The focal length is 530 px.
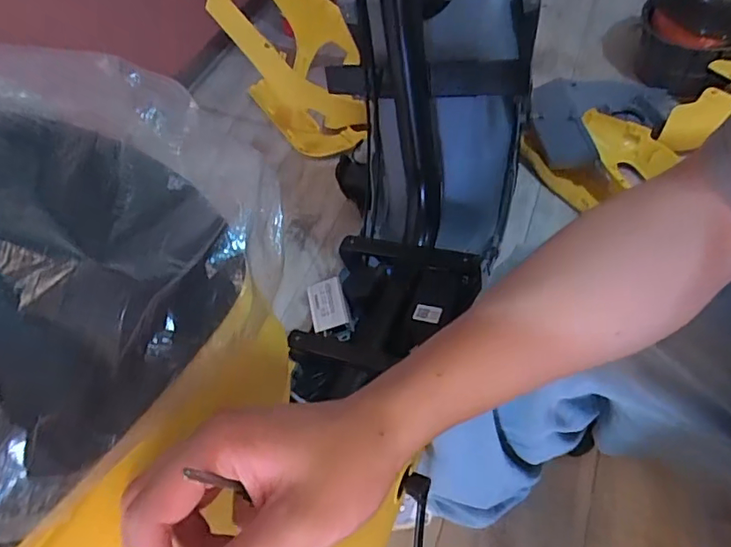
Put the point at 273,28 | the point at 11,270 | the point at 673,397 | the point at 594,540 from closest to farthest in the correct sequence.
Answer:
1. the point at 11,270
2. the point at 673,397
3. the point at 594,540
4. the point at 273,28

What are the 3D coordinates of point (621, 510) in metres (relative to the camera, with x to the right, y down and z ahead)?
(0.367, 0.340, 0.761)

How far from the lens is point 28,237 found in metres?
0.183

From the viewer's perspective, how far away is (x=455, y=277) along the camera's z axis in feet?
2.400

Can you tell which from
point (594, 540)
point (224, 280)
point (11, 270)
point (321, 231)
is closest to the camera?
point (11, 270)

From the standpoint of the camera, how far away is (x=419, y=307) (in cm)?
72.3

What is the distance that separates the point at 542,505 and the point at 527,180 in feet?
2.302

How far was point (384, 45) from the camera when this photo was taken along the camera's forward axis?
695 millimetres

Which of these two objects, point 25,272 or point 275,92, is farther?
point 275,92

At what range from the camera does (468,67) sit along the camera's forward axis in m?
0.672

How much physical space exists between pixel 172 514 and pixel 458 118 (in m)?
0.652

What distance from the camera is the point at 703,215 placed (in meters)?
0.304

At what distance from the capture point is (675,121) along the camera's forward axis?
1.161 m

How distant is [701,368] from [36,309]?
386 mm

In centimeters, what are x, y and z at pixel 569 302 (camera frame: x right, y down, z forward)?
(11.2, 1.6, 29.2)

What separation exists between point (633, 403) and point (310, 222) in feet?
2.897

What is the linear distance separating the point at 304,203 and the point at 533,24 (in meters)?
0.647

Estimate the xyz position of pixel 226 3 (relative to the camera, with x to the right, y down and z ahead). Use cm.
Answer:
(-26.6, -51.7, 101.7)

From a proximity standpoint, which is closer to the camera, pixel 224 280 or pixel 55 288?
pixel 55 288

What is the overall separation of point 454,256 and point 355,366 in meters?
0.208

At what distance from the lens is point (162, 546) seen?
0.209 meters

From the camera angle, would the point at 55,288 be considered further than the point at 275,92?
No

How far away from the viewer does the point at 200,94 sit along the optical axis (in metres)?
1.303
